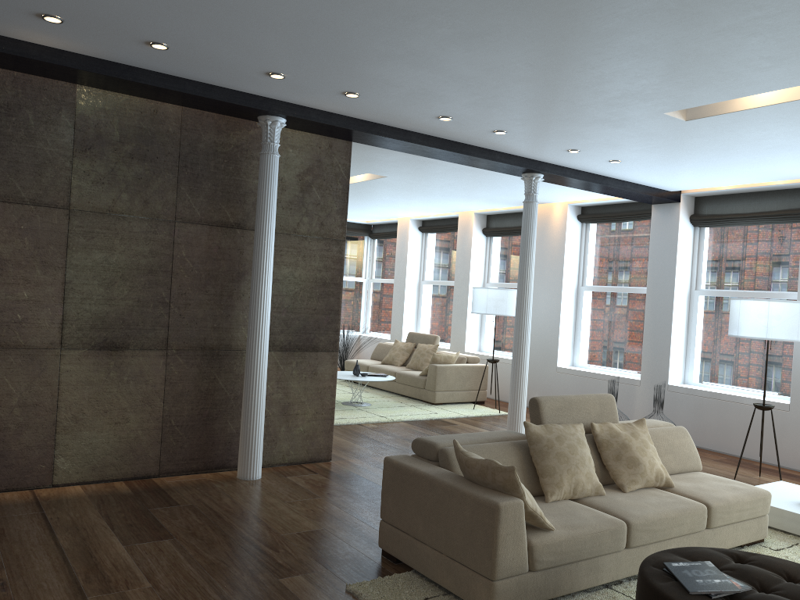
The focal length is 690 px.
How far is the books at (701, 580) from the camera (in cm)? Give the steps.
Edges: (663, 563), (750, 587)
Physical span ≈ 40.0 cm
Apparent span = sqrt((750 - 663)^2 + (587 - 563)^2) = 90 px
Depth = focal length * physical span / apparent span = 690 * 40.0 / 90 = 306.7 cm
